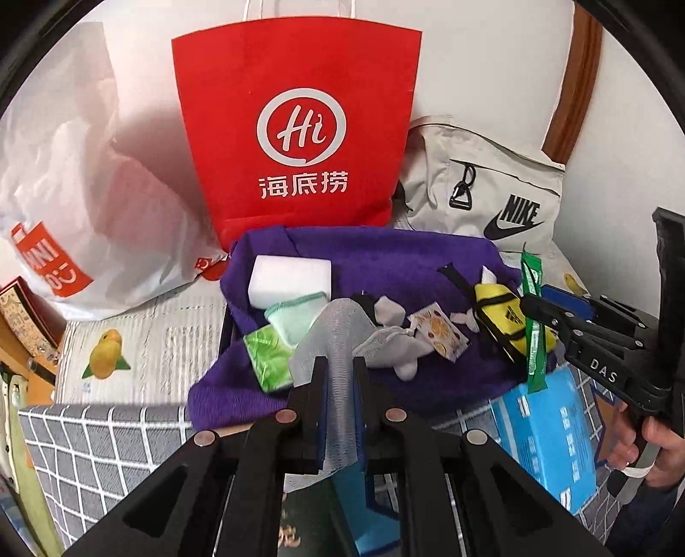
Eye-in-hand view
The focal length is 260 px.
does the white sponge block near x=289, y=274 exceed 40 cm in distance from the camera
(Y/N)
N
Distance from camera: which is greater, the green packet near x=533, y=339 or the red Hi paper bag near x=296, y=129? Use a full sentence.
Depth comparison of the green packet near x=533, y=339 and the red Hi paper bag near x=296, y=129: the farther is the red Hi paper bag.
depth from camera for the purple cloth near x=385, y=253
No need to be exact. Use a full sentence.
The range from the camera to the purple cloth near x=385, y=253 is 32 cm.
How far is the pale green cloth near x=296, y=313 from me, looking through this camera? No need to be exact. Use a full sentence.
The range from the camera to the pale green cloth near x=296, y=313 is 20 cm.
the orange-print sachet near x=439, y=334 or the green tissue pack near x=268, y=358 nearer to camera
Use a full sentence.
The orange-print sachet near x=439, y=334 and the green tissue pack near x=268, y=358 differ in depth, and the closer of them is the green tissue pack.
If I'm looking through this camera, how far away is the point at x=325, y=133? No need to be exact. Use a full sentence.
Along the camera's viewing axis, the point at x=325, y=133 is 22 cm out.
